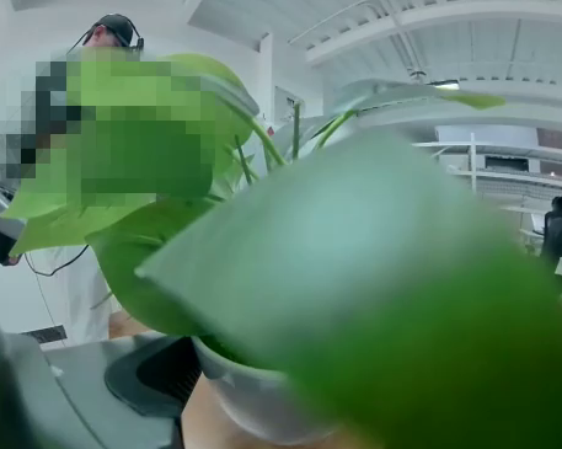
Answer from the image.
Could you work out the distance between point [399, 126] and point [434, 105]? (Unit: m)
Straight line: 0.781 meters.

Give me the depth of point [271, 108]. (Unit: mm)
The depth is 1798 millimeters.

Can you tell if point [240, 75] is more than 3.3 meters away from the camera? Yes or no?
No.

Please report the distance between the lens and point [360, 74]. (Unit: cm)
Its depth is about 235.7 centimeters.

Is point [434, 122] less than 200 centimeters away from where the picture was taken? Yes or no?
No.

